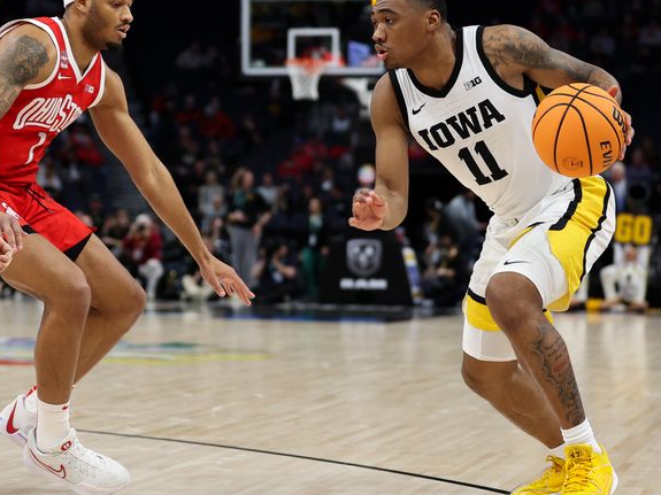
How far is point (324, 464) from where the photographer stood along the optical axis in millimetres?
5559

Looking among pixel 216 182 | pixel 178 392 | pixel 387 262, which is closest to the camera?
pixel 178 392

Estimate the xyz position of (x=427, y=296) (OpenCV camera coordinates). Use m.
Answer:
(1.32, 0.68, 16.58)

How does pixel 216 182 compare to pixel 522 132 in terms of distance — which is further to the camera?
pixel 216 182

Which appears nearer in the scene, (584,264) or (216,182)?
(584,264)

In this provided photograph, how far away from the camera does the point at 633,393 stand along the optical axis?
816 centimetres

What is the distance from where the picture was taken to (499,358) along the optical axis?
16.3 ft

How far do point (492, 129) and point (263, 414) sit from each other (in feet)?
9.16

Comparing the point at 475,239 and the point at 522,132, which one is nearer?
the point at 522,132

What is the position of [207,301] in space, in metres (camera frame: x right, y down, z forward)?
(-1.81, 0.80, 17.74)

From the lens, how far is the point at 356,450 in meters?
5.95

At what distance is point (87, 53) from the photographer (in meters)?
4.93

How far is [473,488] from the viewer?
16.6 ft

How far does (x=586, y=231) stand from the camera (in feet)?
16.1

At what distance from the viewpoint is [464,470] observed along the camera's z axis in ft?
17.9

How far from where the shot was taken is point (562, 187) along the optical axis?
5.09m

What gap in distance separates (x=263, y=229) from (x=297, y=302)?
5.23 ft

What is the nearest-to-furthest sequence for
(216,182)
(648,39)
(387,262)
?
(387,262), (216,182), (648,39)

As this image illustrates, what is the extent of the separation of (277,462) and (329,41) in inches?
439

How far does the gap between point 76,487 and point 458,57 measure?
2347 millimetres

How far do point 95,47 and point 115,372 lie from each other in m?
4.63

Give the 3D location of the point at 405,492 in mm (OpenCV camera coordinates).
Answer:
(304, 1000, 4954)

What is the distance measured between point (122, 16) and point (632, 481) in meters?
2.93
